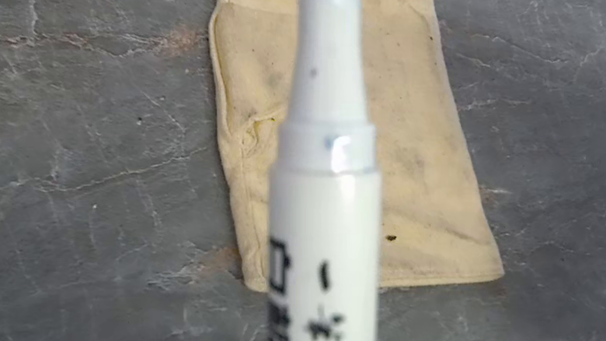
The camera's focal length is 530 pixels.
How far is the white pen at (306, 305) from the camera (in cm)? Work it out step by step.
Physical size ≈ 1.2 cm
Edge pixels: (268, 305), (377, 307)
Apparent size = √((377 - 268)² + (307 - 305)²) = 109 px
Depth = focal length · physical size / apparent size = 530 · 1.2 / 109 = 5.8 cm
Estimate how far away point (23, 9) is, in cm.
22.3
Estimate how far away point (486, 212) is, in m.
0.28
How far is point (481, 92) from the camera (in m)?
0.31
